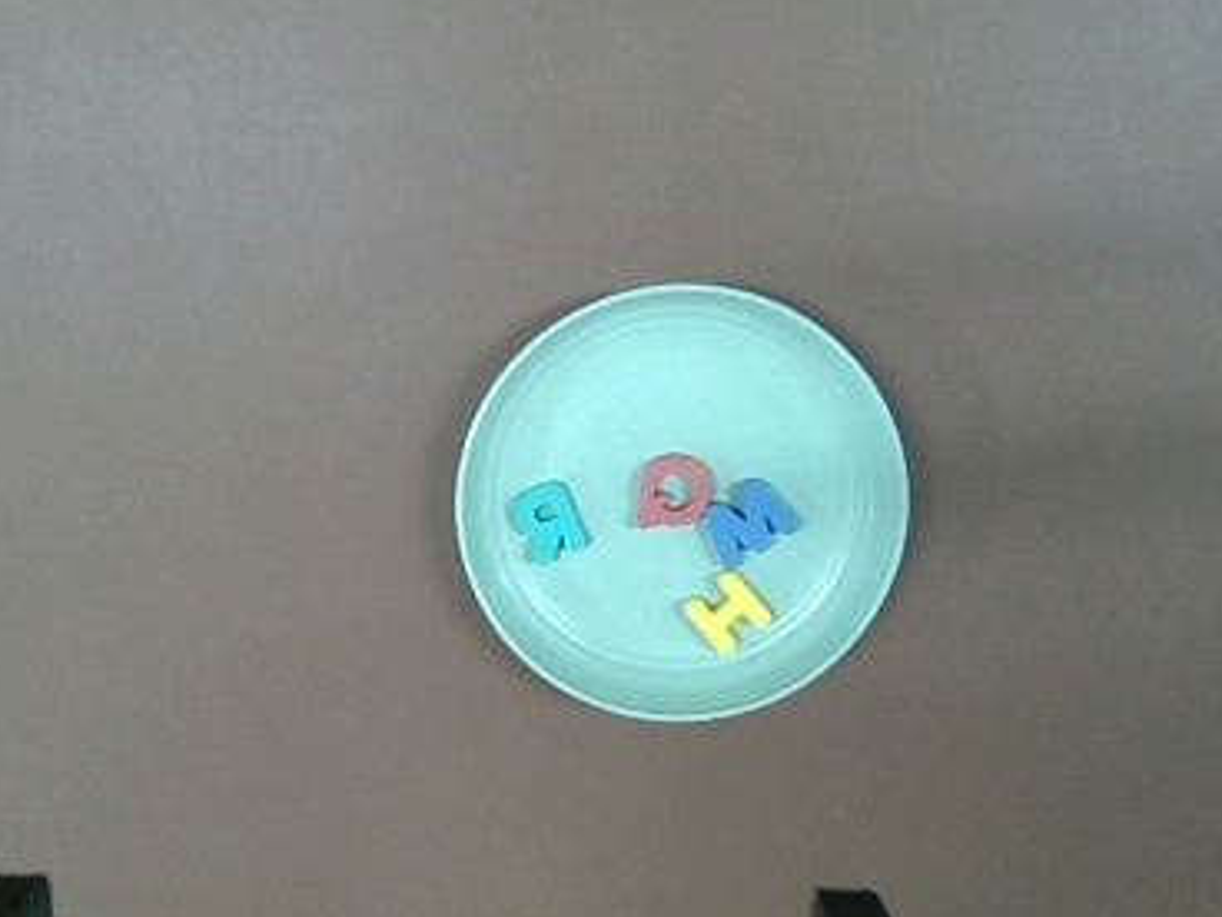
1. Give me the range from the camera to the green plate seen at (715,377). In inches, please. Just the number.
22.9
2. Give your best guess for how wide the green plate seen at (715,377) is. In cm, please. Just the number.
20.1
